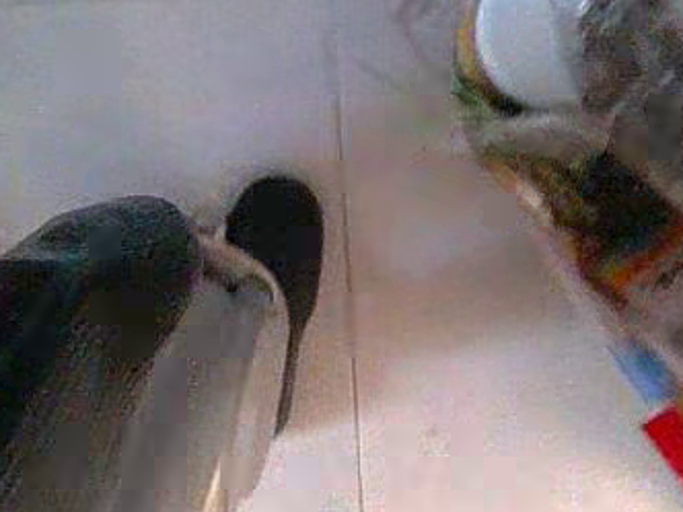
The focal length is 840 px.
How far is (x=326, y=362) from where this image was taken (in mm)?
636

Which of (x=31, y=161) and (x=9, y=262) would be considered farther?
(x=31, y=161)

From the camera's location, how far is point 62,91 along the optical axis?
2.008 ft

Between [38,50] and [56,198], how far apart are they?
109mm

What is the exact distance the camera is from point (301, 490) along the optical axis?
0.642 meters

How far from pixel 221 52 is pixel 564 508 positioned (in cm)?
42.3

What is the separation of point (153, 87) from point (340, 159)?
14.7 centimetres

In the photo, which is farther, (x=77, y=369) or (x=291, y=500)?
(x=291, y=500)

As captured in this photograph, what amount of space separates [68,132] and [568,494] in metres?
0.457

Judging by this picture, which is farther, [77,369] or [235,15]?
[235,15]

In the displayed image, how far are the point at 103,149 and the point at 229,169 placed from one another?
93mm

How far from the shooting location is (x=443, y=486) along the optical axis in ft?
2.083

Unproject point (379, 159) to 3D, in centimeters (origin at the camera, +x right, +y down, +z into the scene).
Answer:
(2.8, -7.2, 61.3)

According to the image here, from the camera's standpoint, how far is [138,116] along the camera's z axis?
615 mm

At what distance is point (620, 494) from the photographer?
24.59 inches

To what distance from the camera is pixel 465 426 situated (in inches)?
24.69

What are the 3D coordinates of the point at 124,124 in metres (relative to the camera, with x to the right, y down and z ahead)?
(-0.160, -0.098, 0.616)

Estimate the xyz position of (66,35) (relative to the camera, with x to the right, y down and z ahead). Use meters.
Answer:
(-0.200, -0.160, 0.604)

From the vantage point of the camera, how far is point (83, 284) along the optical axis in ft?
0.247

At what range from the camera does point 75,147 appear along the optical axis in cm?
62.0

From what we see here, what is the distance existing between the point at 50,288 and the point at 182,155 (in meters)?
0.559
